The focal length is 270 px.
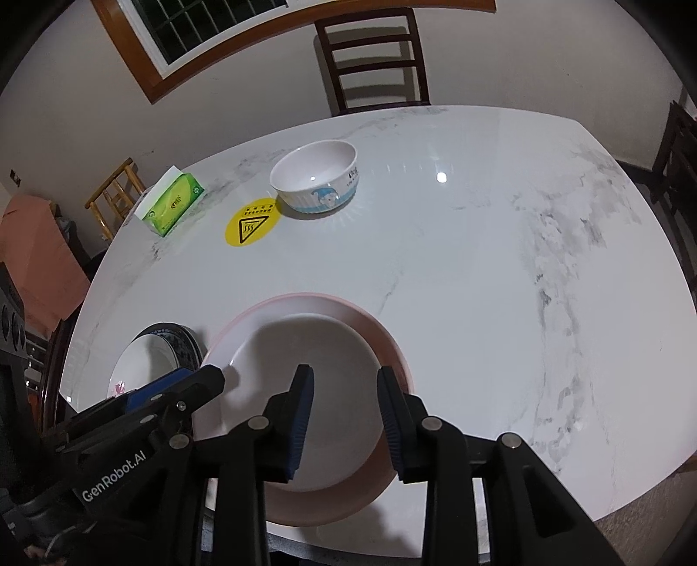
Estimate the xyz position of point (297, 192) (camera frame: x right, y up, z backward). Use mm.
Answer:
(-52, 121, -276)

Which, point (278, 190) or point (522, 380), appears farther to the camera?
point (278, 190)

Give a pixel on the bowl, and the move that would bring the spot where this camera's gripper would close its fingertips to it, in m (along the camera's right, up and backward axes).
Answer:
(336, 362), offset (-0.006, 0.000, -0.030)

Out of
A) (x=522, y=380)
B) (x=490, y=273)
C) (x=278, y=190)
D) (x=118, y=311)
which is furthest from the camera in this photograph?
(x=118, y=311)

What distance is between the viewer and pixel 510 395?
18.1 cm

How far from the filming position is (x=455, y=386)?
19.9cm

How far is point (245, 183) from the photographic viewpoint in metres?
0.44

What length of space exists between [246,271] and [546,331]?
0.34 metres

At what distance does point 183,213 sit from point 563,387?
2.153 feet

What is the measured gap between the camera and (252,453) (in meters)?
0.06

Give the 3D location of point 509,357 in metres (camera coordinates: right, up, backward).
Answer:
(0.142, -0.048, -0.196)

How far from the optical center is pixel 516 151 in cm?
31.6

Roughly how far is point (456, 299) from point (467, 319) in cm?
2.3

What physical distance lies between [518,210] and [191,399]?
0.37m

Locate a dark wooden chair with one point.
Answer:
(373, 57)

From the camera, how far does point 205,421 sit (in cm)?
13.6

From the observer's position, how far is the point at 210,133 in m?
0.98

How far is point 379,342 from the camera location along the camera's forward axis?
146 millimetres

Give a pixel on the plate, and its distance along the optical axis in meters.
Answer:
[379,331], 0.147 meters

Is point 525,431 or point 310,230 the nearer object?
point 525,431
